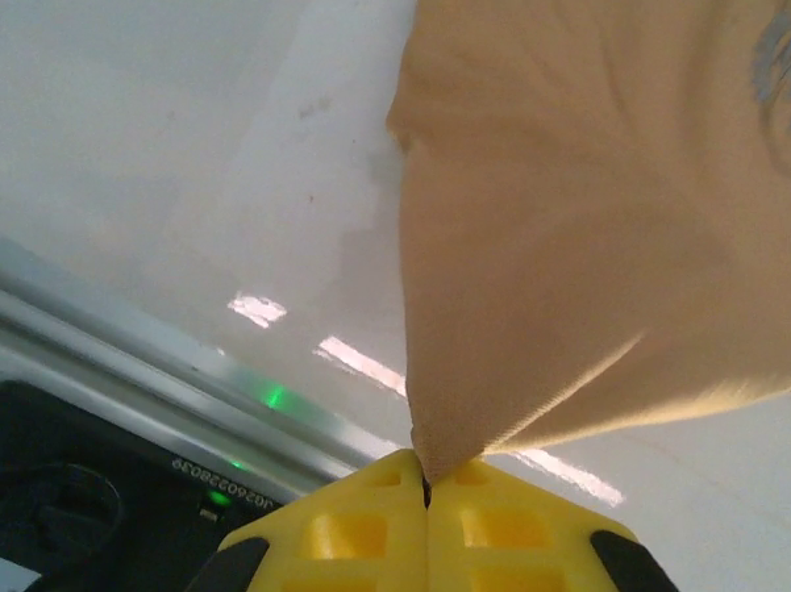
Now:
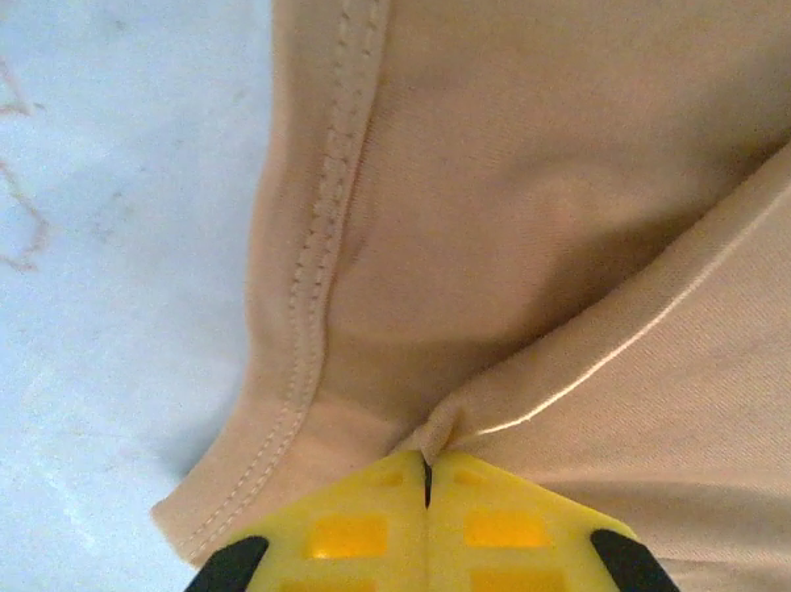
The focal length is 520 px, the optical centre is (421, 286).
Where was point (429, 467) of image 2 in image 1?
on the gripper
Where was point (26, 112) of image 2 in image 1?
out of view
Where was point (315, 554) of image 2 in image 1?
on the gripper
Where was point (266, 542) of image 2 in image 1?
on the gripper
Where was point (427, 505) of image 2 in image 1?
on the gripper
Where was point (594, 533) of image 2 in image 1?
on the gripper
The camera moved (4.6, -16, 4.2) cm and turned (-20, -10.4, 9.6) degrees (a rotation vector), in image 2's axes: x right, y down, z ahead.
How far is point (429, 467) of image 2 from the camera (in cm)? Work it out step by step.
Match in image 1: it moves with the camera, so can't triangulate
Depth by eye ~ 8.3 cm
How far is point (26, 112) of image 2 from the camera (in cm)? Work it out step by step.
Match in image 1: out of view, so can't triangulate
Depth by eye ~ 7.4 cm
